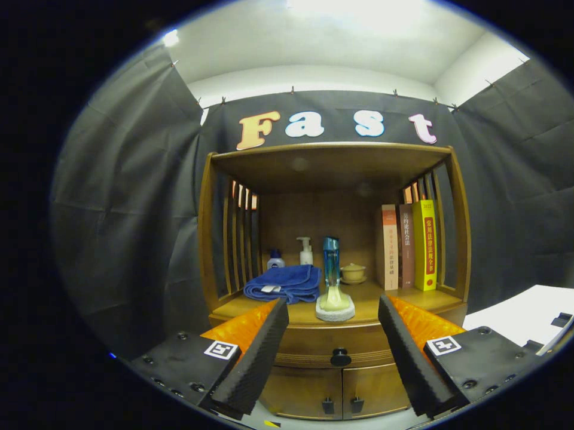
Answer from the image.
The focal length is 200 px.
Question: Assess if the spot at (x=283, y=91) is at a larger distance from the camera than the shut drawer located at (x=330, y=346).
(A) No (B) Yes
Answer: B

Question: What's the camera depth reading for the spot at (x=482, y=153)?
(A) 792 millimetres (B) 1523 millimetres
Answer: A

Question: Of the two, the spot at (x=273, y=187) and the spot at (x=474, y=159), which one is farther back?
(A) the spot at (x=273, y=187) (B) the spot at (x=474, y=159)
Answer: B

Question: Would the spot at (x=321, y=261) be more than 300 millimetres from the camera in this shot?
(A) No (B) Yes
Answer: B

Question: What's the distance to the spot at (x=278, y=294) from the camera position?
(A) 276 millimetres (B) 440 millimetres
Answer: B

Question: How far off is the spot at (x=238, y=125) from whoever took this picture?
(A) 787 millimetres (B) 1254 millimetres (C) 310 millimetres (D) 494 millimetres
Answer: B

